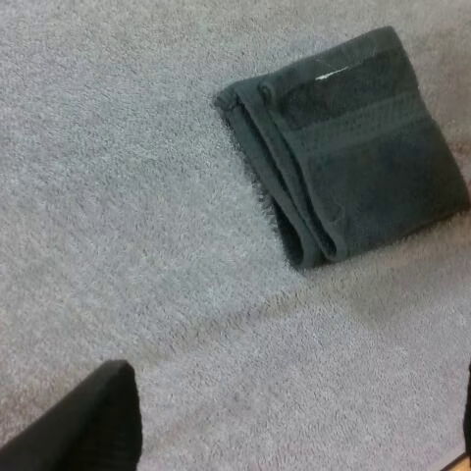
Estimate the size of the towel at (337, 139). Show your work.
Real span ≈ 13.6 cm
Endpoints: (302, 60), (385, 243)
Apparent span = √((385 - 302)² + (243 - 60)²) = 201 px
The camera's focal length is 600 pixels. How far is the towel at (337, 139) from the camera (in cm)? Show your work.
Distance from the camera = focal length × real span / apparent span = 600 × 13.6 / 201 = 40.6 cm
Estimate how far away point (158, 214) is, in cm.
34.9
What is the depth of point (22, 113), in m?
0.332
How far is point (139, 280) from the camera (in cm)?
33.3
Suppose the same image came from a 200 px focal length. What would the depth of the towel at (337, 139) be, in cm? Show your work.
Distance from the camera = focal length × real span / apparent span = 200 × 13.6 / 201 = 13.5 cm
